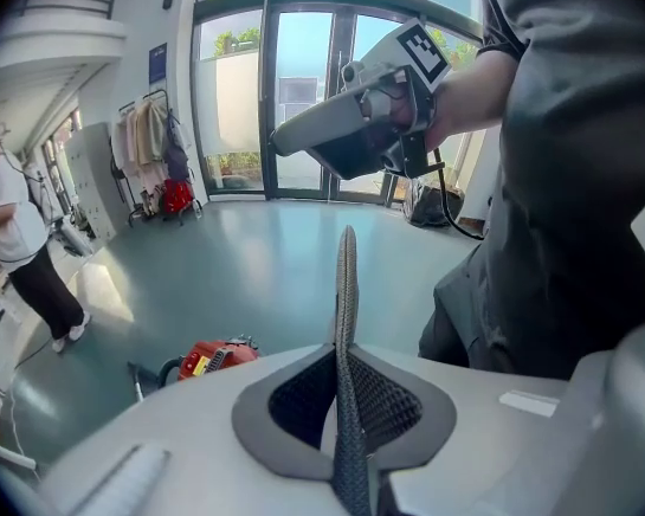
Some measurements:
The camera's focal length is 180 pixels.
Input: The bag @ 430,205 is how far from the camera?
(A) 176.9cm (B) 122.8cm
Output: A
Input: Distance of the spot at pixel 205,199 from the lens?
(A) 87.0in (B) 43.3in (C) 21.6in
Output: A
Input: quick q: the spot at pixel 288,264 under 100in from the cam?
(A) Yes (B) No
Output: A
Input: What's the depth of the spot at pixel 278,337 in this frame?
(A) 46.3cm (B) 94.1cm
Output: B
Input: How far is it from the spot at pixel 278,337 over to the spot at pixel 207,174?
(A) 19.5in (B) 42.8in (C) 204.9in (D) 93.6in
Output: D
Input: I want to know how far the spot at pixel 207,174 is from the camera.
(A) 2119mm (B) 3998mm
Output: A
